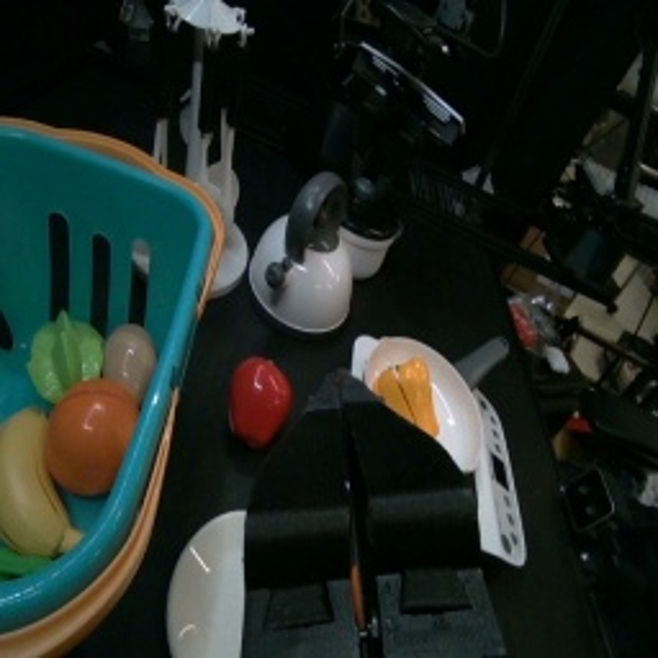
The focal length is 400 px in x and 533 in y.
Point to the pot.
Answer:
(373, 250)

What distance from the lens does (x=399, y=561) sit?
0.068 m
